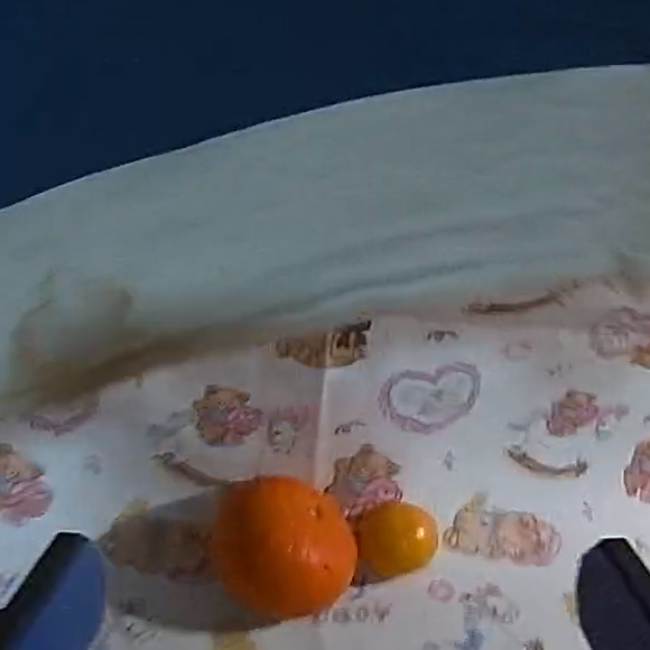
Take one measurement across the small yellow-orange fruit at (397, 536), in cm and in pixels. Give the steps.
True size ~ 2.8 cm
Endpoints: (390, 501), (405, 575)
Size in pixels = sqrt((405 - 390)**2 + (575 - 501)**2) = 76 px
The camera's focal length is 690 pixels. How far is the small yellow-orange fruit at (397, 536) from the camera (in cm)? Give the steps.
Distance = focal length * true size / size in pixels = 690 * 2.8 / 76 = 25.4 cm
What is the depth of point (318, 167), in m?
0.12
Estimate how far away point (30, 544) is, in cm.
23.8
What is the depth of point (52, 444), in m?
0.23
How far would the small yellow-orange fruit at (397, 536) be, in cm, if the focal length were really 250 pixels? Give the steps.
Distance = focal length * true size / size in pixels = 250 * 2.8 / 76 = 9.2 cm
